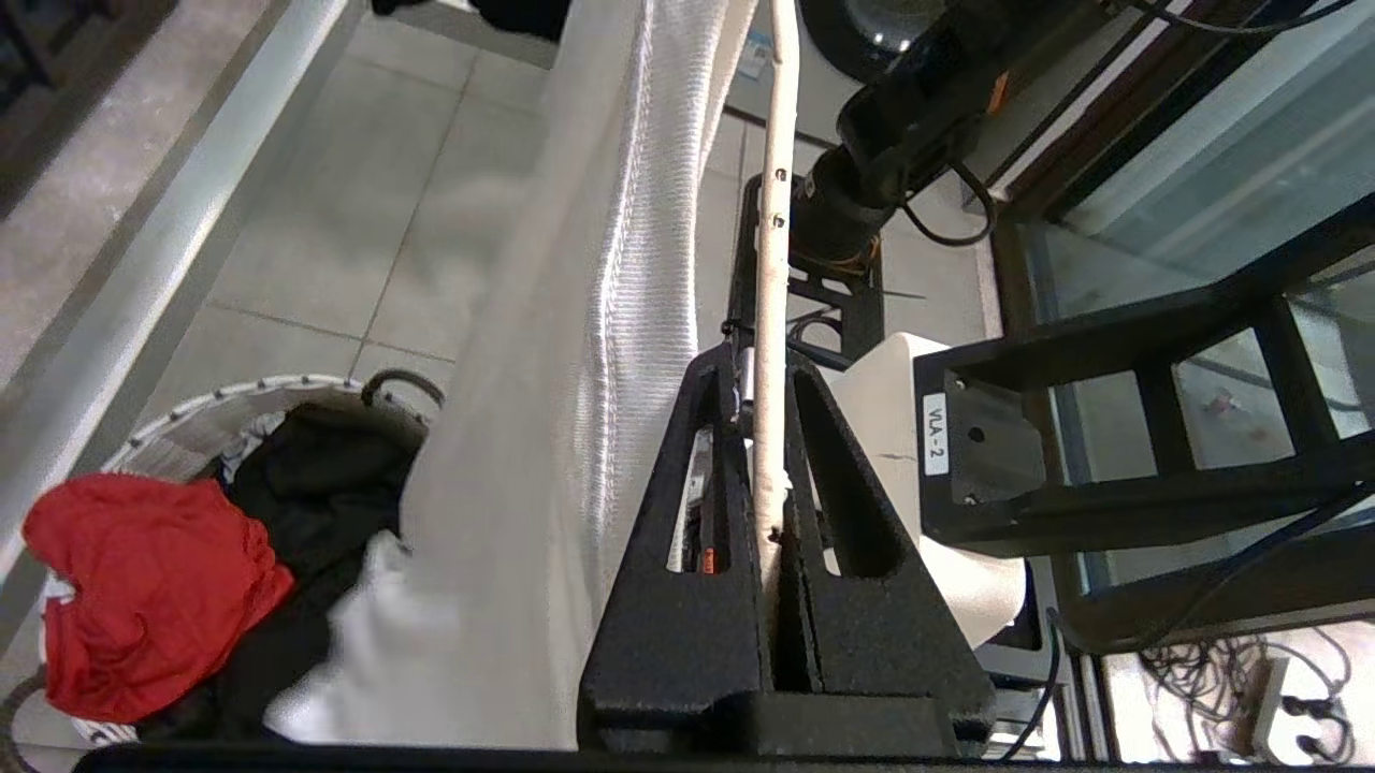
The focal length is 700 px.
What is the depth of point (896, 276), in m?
1.62
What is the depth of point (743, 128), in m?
1.68
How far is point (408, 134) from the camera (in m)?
1.37
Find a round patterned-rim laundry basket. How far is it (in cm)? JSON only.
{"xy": [169, 452], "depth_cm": 69.6}
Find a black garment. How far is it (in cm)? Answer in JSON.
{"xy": [317, 484], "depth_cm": 69.5}
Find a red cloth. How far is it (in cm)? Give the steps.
Location: (164, 556)
Opposite edges: (146, 479), (178, 697)
Apparent size = sqrt((178 - 146)^2 + (697 - 479)^2) = 220 px
True size: about 19.1 cm
Distance = focal length * true size / apparent size = 700 * 19.1 / 220 = 60.8 cm
